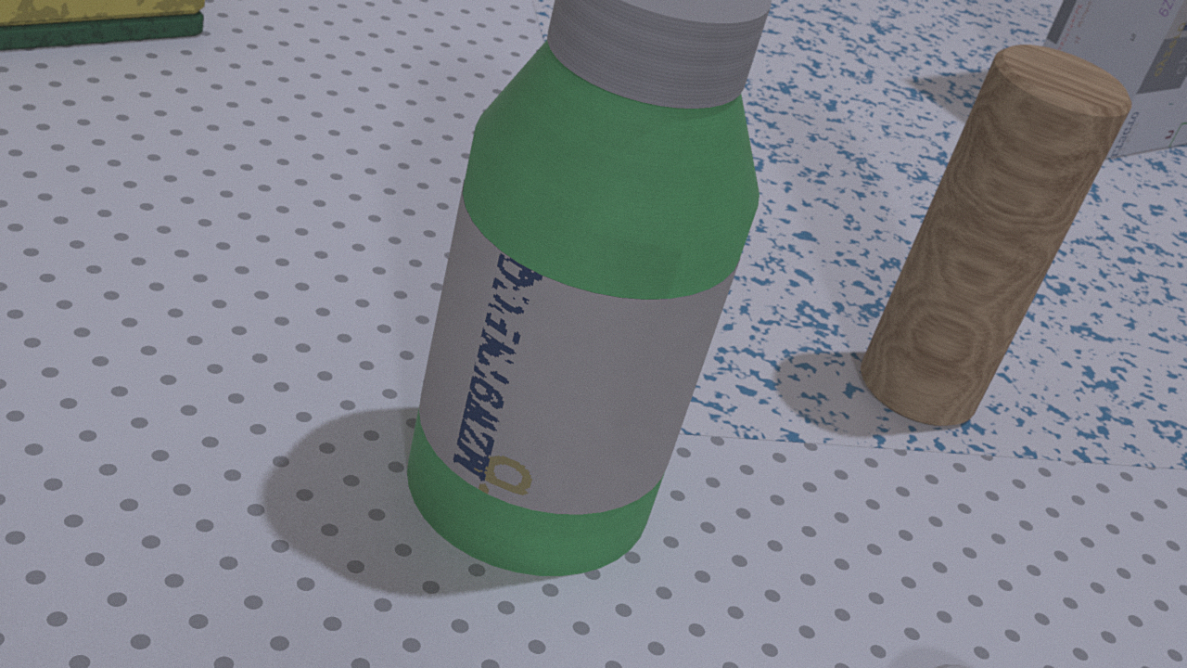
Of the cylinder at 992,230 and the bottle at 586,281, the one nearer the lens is the bottle.
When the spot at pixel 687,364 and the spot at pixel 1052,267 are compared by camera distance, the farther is the spot at pixel 1052,267.
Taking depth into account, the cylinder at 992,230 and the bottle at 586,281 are 4 in apart.
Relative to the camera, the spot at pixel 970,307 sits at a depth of 11 in.
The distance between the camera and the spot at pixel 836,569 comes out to 10 in.
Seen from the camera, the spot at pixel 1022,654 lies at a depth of 10 in.
